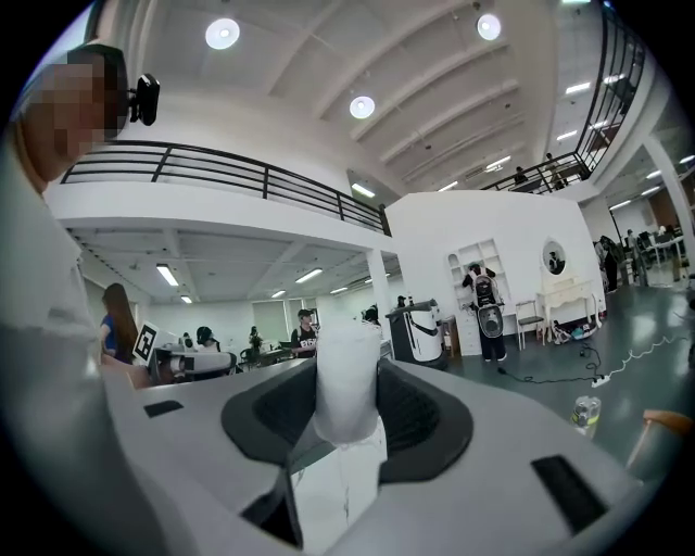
> Of pixel (x=475, y=270) and pixel (x=409, y=262), is the latter farther from the camera?
yes
> Of pixel (x=260, y=217) and pixel (x=348, y=141), is the latter farther from the camera?
yes
> Of pixel (x=417, y=162) and pixel (x=412, y=345), is the latter farther from the camera?
no
> What distance separates pixel (x=400, y=318) from the camera in m?
2.37
